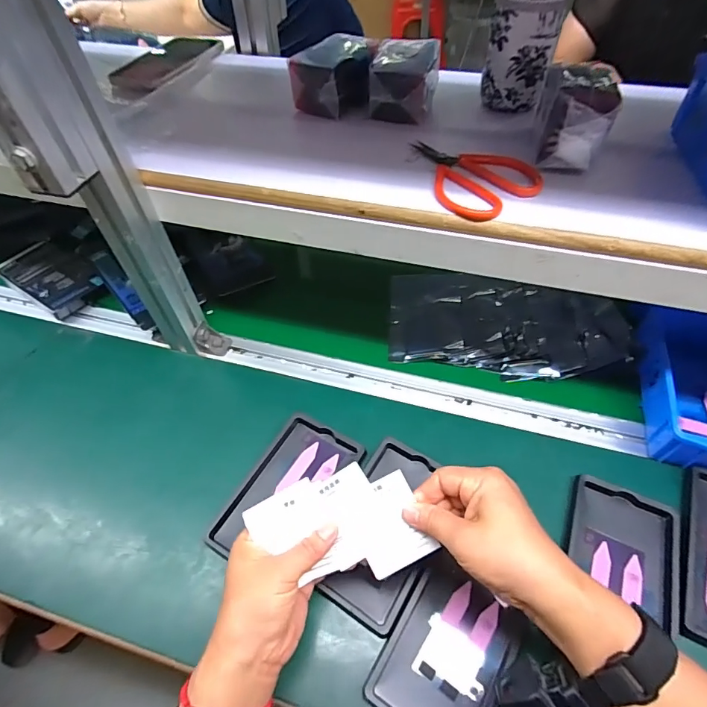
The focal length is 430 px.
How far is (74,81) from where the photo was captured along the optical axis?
1.061 ft

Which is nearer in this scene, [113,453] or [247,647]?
[247,647]

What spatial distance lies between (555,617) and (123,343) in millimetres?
554

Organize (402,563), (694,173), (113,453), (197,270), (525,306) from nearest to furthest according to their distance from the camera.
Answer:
(402,563)
(694,173)
(113,453)
(525,306)
(197,270)

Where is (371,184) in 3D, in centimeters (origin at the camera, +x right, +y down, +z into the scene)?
(1.6, -15.8, 40.7)

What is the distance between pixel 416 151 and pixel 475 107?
0.12 meters

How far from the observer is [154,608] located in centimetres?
38.8

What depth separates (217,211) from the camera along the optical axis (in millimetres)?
441

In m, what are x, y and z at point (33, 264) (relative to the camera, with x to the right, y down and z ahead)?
(-0.478, -0.133, 0.647)

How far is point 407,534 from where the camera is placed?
340mm

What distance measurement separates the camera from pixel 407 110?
17.18 inches

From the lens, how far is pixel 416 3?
227.5 cm

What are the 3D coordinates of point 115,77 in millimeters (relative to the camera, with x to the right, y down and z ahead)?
(-285, -330, 520)

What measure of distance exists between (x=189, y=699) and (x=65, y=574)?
0.654ft

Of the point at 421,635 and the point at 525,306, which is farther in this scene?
the point at 525,306

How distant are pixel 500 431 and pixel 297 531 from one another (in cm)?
27.0

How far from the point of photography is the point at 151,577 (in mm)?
400

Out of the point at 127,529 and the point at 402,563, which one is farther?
the point at 127,529

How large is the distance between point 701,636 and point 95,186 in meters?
0.63

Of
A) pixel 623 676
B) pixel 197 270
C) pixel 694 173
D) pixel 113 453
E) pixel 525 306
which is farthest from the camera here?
pixel 197 270

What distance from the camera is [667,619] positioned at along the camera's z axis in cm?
36.7

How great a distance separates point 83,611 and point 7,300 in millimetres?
471

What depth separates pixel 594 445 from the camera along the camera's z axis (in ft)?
1.58
